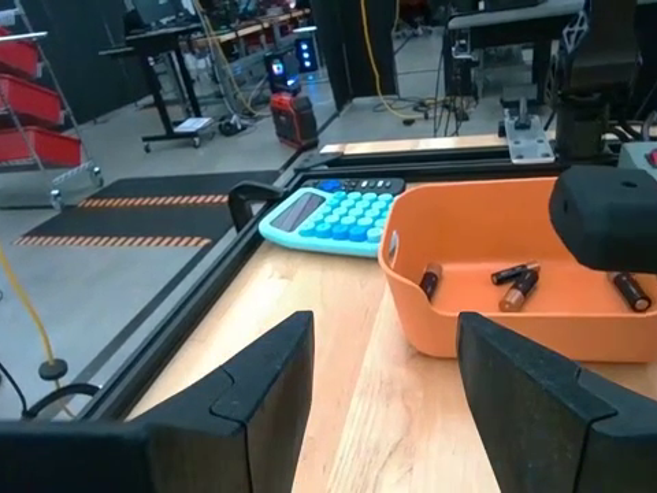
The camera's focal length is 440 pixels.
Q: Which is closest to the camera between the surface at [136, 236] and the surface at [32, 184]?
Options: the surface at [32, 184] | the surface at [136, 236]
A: the surface at [136, 236]
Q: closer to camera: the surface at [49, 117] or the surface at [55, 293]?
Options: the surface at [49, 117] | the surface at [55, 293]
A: the surface at [55, 293]
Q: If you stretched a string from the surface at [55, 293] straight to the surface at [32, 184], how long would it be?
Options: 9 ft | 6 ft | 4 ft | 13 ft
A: 6 ft
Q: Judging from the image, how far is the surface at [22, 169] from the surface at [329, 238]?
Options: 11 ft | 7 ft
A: 11 ft
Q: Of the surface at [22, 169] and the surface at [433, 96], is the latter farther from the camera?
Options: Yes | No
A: Yes
